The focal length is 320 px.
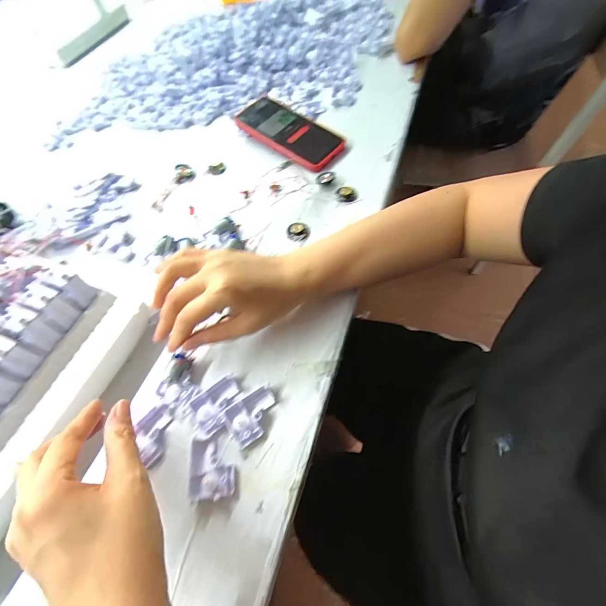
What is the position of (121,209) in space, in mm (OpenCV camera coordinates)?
(-246, -126, 430)

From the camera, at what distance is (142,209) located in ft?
1.422

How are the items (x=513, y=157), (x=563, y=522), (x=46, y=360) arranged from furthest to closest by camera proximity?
(x=513, y=157) → (x=46, y=360) → (x=563, y=522)

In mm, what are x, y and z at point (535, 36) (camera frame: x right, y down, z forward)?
(432, -497, 590)

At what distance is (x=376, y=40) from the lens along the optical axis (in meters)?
0.572

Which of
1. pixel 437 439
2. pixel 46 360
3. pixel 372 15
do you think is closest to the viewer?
pixel 46 360

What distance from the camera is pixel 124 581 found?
0.529ft

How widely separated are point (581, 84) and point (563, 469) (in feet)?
3.162

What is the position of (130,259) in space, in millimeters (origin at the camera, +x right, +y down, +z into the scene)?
(-214, -54, 394)

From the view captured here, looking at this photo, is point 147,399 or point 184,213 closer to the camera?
point 147,399

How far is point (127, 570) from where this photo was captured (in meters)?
0.165

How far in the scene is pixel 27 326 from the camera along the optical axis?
0.936ft

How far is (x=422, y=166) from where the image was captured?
852 millimetres

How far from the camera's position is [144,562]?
173 mm

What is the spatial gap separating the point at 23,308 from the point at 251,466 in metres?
0.253

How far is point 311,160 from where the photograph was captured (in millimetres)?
439

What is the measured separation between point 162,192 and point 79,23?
1.667 ft

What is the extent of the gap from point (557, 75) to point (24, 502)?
3.485 ft

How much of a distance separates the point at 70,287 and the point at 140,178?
0.228 metres

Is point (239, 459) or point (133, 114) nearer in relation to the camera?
point (239, 459)

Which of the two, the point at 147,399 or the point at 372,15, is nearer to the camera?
the point at 147,399

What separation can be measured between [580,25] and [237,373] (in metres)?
0.856

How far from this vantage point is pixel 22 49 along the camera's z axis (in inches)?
25.91
